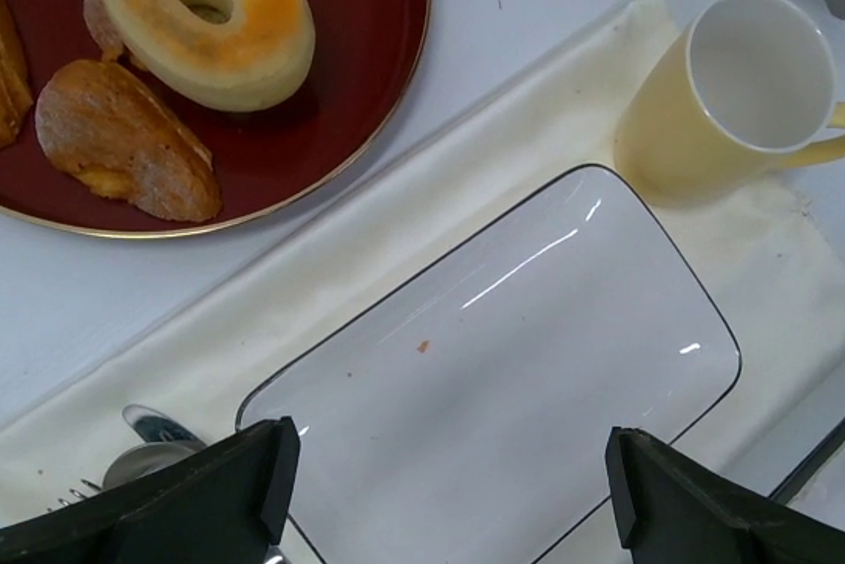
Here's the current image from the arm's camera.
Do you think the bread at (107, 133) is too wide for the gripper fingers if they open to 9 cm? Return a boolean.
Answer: false
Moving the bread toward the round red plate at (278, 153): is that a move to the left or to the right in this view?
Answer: right
